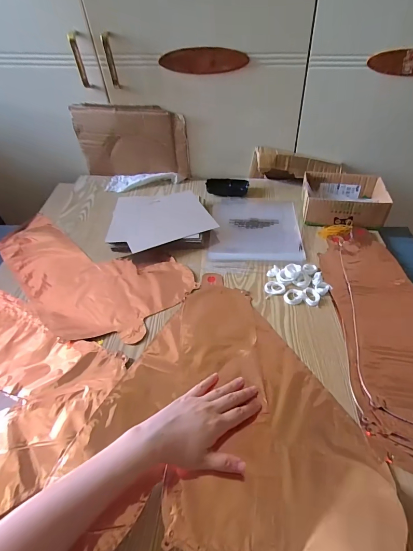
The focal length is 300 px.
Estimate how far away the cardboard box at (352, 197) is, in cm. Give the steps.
Edges: (302, 197), (392, 203)
Real size ≈ 21.2 cm
Size in the image = √((392 − 302)² + (203 − 197)²) = 90 px
Depth = focal length × real size / size in the image = 300 × 21.2 / 90 = 70.7 cm
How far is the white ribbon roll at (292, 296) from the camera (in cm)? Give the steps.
Edges: (283, 297), (303, 297)
Real size ≈ 3.6 cm
Size in the image = 303 − 283 = 20 px
Depth = focal length × real size / size in the image = 300 × 3.6 / 20 = 54.0 cm
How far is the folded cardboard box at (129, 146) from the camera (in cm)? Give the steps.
Edges: (77, 139), (188, 143)
Real size ≈ 28.7 cm
Size in the image = √((188 − 77)² + (143 − 139)²) = 111 px
Depth = focal length × real size / size in the image = 300 × 28.7 / 111 = 77.6 cm
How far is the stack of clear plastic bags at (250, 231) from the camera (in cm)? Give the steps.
Edges: (207, 251), (305, 253)
Real size ≈ 22.3 cm
Size in the image = √((305 − 207)² + (253 − 251)²) = 98 px
Depth = focal length × real size / size in the image = 300 × 22.3 / 98 = 68.3 cm
